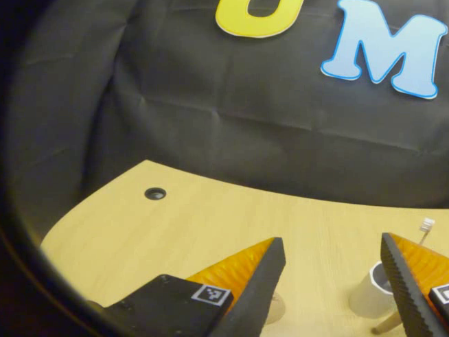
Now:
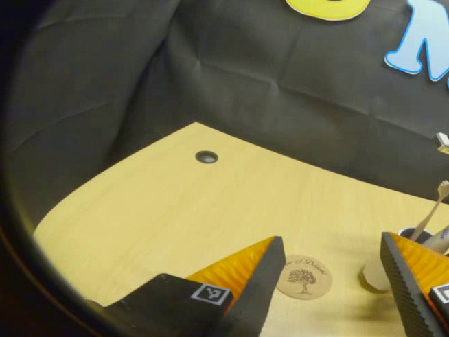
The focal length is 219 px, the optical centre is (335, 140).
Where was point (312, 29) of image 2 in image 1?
[245, 49]
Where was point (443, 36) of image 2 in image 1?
[380, 34]
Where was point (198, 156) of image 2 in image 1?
[147, 193]
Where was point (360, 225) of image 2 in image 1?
[316, 246]
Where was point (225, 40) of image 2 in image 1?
[164, 72]
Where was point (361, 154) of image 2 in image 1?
[314, 171]
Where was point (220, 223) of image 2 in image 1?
[170, 258]
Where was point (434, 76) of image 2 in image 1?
[376, 78]
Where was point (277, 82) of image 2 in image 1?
[216, 108]
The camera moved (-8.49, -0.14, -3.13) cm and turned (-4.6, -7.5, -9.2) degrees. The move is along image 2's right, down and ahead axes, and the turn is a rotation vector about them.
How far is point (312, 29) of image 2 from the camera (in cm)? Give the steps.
Same point in image 1: (245, 49)
Lens distortion: too large to triangulate
Depth ≈ 67.9 cm
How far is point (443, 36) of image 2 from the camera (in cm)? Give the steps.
Same point in image 1: (380, 34)
Lens distortion: too large to triangulate
Depth ≈ 65.1 cm
